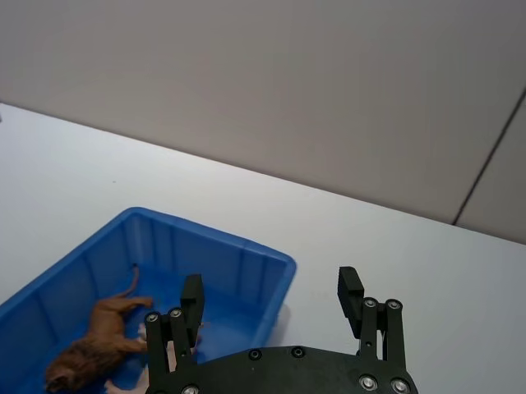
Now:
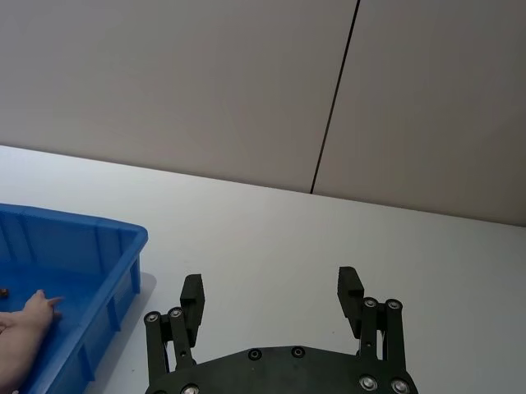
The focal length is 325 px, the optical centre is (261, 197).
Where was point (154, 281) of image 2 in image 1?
[288, 313]
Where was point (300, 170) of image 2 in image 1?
[445, 198]
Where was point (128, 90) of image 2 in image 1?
[266, 97]
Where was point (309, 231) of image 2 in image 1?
[458, 276]
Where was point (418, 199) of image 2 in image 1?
out of view
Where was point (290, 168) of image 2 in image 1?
[433, 195]
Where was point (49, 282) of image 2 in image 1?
hidden
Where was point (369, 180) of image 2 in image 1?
out of view
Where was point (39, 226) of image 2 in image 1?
[186, 239]
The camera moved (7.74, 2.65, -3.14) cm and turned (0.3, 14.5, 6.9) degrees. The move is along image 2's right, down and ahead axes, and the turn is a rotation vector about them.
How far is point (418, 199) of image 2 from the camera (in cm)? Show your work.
Match in image 1: out of view, so can't triangulate
Depth by eye ~ 58.1 cm
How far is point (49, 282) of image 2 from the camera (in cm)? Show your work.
Match in image 1: hidden, so can't triangulate
Depth by eye ~ 33.0 cm
